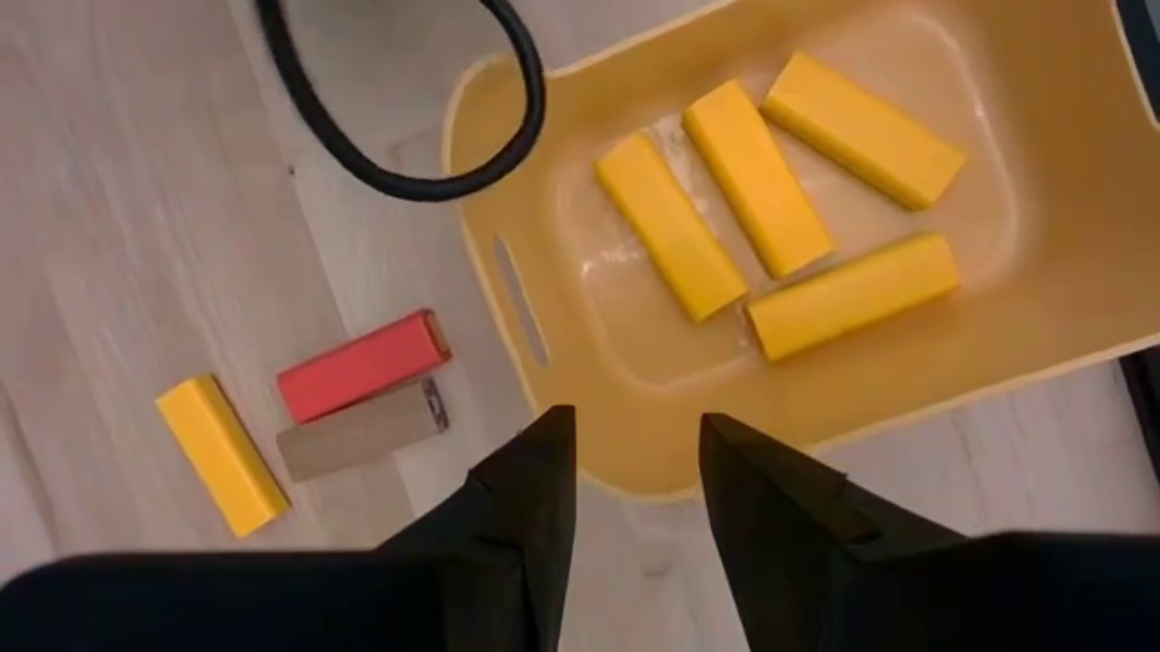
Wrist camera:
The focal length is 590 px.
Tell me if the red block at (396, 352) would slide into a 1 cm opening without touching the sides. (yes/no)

no

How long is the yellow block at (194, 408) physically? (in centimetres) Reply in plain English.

Based on the photo, the length of the yellow block at (194, 408) is estimated at 7.4 cm.

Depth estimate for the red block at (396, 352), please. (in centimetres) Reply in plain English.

In camera coordinates, the red block at (396, 352) has a depth of 25.3 cm.

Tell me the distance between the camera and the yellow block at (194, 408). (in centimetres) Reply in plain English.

Looking through the camera, the yellow block at (194, 408) is about 26.8 cm away.

